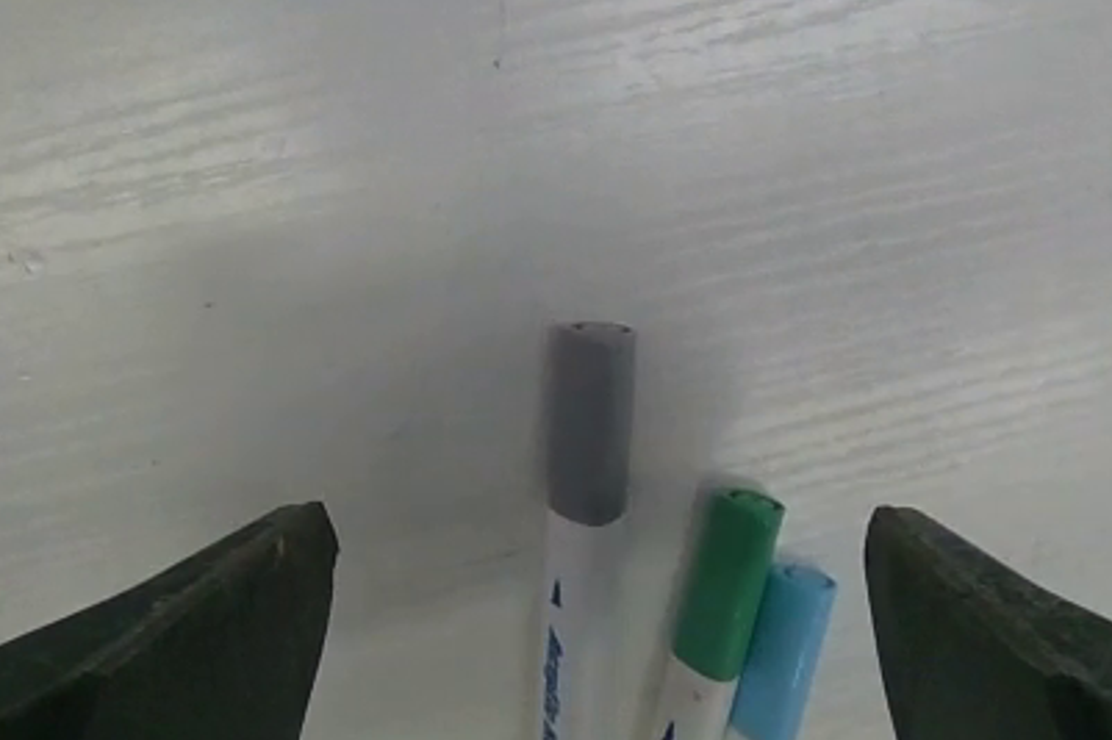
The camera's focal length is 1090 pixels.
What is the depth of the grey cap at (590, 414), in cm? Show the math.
Actual span: about 3.2 cm
Opposite edges: (590, 322), (590, 525)
Apparent span = 525 - 322 = 203 px
Depth = focal length * actual span / apparent span = 1090 * 3.2 / 203 = 17.2 cm
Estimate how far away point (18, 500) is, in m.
0.16
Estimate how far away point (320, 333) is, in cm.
16.5
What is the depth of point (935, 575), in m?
0.11
